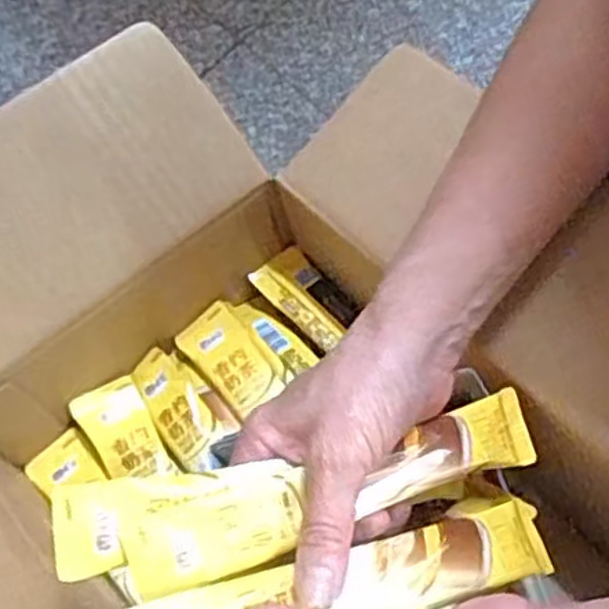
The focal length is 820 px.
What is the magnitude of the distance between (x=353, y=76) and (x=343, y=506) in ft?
2.631

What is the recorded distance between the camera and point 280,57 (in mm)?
1054

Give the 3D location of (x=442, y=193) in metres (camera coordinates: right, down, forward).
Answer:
(0.062, -0.049, 0.354)

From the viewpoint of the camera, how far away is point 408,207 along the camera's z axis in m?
0.430

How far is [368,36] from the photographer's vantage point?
1.045m

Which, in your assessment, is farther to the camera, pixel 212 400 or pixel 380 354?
pixel 212 400

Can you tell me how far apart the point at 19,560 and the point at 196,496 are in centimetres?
9.1

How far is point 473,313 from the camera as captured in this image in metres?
0.350

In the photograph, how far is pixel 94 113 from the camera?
428 mm

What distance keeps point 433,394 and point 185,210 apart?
0.186 metres

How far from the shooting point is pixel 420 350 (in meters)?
0.337

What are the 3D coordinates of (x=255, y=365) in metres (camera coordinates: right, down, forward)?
(-0.026, 0.036, 0.491)

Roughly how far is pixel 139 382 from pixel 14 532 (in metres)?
0.129

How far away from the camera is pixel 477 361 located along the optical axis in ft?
1.268

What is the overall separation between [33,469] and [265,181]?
21.5 cm

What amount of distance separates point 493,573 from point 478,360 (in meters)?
0.097

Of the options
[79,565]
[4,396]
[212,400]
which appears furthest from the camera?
[212,400]

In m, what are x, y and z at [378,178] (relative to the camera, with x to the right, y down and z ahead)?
(0.042, -0.069, 0.441)

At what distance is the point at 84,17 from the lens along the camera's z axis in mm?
1124

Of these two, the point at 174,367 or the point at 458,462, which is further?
the point at 174,367

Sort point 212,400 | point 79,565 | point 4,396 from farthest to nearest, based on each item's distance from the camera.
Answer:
point 212,400 > point 4,396 > point 79,565

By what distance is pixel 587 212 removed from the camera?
37.3 cm
